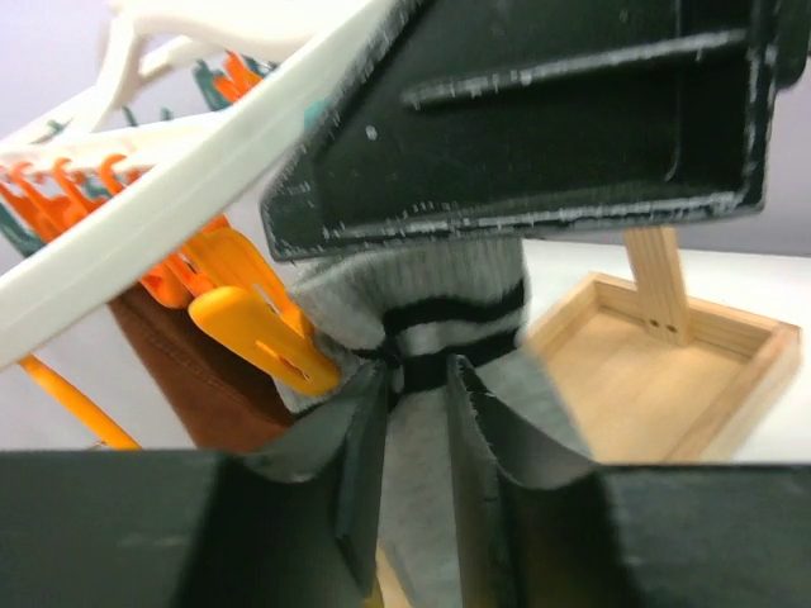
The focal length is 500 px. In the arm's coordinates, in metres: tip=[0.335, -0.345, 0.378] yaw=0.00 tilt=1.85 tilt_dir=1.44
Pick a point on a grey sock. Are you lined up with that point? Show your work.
Grey sock: at (418, 303)
Where the gripper would land if lowered vertically: (410, 366)
Gap right in the image: about 0.010 m
Gap up in the image: about 0.005 m
Image right, in the arm's axes = (cos(yaw), sin(yaw)) = (cos(0.00), sin(0.00)) = (1.000, 0.000)
Image up, in the arm's axes = (-sin(yaw), cos(yaw)) = (0.000, 1.000)
Move = gap right * image right + gap up * image up = 0.010 * (1.000, 0.000) + 0.005 * (0.000, 1.000) = (0.010, 0.005) m
New position = tip + move = (0.335, -0.345) + (0.010, 0.005) = (0.345, -0.340) m
Length of the move = sqrt(0.010^2 + 0.005^2) = 0.011 m
Lined up (within 0.02 m)? 0.011 < 0.02, so yes
